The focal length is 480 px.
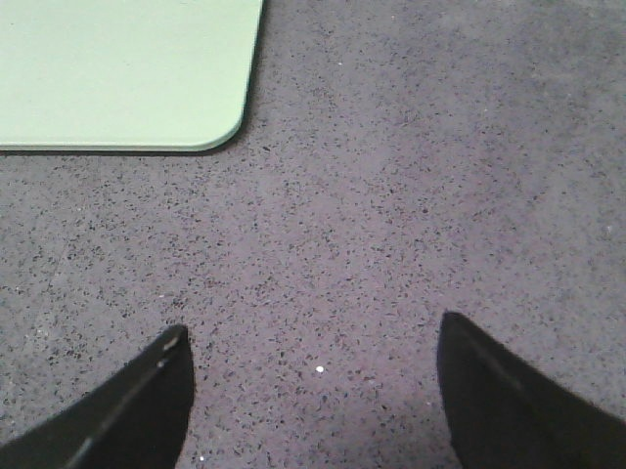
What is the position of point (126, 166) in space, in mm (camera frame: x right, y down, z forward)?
(-134, -41, 354)

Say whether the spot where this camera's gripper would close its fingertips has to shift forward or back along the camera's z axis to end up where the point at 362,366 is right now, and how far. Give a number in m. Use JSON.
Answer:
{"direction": "forward", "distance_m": 0.145}

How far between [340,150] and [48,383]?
0.234m

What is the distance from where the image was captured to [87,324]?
283mm

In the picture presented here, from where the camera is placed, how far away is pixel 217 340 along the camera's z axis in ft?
0.898

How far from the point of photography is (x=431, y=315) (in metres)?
0.276

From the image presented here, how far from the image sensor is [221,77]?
0.403m

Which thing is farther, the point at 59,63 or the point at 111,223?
the point at 59,63

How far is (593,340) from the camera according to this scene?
10.38 inches

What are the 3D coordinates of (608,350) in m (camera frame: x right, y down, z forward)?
(0.160, 0.068, 0.261)

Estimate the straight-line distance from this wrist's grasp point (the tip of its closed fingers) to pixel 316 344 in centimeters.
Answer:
15.7

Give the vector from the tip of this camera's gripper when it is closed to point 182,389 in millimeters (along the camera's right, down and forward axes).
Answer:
(-30, 3, -14)

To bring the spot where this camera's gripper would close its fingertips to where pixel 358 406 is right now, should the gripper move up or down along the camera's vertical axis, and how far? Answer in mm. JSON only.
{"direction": "down", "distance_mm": 63}

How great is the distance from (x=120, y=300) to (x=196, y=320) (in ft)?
0.163

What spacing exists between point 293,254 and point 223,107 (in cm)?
14.5

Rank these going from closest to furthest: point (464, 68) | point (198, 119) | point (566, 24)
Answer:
point (198, 119), point (464, 68), point (566, 24)

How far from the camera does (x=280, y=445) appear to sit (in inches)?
9.48

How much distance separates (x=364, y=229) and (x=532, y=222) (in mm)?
107

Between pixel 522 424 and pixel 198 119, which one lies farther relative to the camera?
pixel 198 119

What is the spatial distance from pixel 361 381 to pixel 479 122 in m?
0.217

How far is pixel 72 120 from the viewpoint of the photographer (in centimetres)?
38.2

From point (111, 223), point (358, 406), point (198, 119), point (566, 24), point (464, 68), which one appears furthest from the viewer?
point (566, 24)

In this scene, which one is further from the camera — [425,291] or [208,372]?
[425,291]

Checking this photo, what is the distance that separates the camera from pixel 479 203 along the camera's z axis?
32.0 centimetres

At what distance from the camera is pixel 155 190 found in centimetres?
34.0

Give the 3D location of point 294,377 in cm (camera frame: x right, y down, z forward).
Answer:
(-0.8, 8.3, 25.9)

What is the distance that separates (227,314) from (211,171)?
0.114 metres
